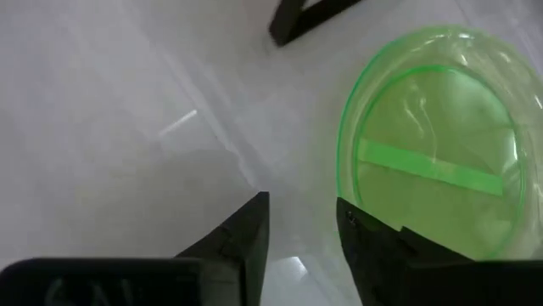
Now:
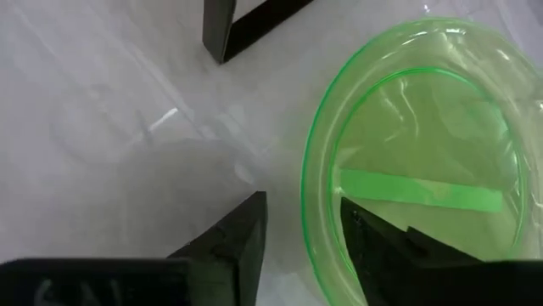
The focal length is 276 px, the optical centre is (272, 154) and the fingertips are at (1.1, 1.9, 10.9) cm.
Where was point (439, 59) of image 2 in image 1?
[452, 59]
